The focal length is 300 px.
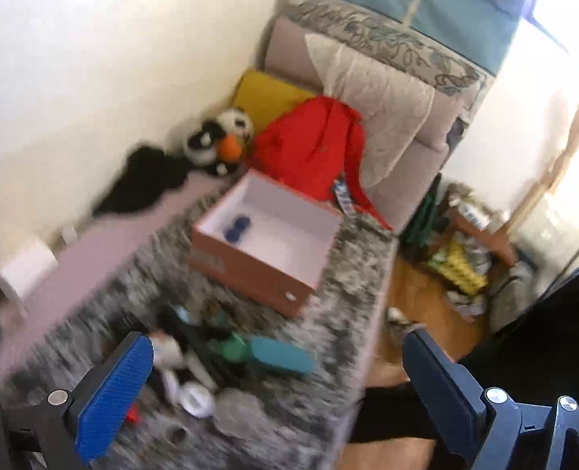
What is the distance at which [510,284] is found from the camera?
4.710 ft

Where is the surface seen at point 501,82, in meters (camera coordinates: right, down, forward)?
(1.326, -0.957, 1.322)

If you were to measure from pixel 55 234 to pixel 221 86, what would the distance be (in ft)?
2.708

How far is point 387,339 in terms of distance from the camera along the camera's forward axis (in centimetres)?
136.8

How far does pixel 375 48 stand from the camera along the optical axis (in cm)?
107.0

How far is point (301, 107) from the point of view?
1.019 meters

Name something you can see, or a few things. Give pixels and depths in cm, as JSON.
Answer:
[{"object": "white round lid", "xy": [198, 402], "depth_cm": 47.1}, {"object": "wooden floor", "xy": [404, 290], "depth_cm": 164.4}, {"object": "plush penguin", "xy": [220, 139], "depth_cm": 98.4}, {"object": "yellow cushion", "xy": [268, 93], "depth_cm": 117.7}, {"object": "grey shaggy cover", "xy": [332, 334], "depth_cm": 68.5}, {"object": "teal case", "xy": [280, 356], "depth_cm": 58.0}]

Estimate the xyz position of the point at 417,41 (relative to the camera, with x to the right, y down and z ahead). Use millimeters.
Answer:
(567, -847, 1016)

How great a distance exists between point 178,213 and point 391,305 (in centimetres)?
121.6

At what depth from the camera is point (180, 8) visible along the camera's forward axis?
64.4 cm

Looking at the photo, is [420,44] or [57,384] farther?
[420,44]

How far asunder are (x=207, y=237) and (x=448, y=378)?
61.2cm

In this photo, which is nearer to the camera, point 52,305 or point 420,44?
point 52,305

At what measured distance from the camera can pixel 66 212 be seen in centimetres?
62.5

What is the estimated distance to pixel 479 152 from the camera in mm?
1620

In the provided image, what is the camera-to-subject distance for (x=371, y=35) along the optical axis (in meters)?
1.053

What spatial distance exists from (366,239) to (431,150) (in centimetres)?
55.8

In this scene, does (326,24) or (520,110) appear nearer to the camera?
(326,24)
